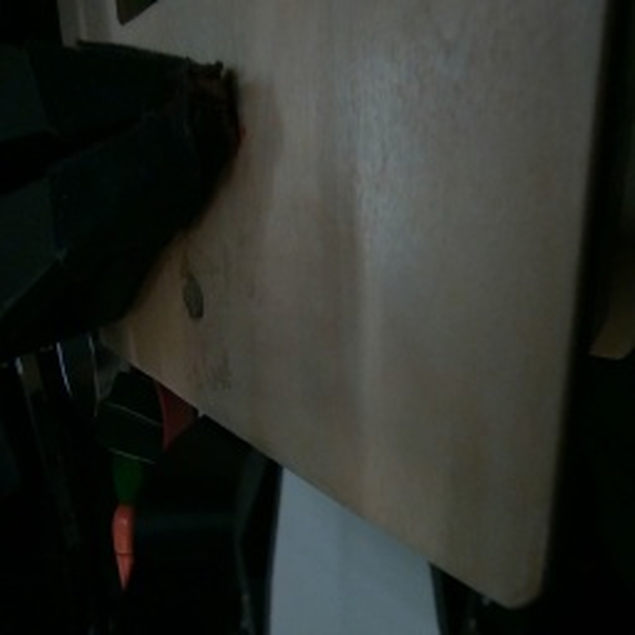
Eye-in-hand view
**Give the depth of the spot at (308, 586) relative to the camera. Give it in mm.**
~240mm

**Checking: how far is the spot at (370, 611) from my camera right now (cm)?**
~20.3cm

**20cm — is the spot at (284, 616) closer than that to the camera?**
No

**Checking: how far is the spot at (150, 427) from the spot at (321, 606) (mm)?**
~147mm

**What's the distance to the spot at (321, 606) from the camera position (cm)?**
~23.4cm

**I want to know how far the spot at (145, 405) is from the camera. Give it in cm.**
~28.0cm

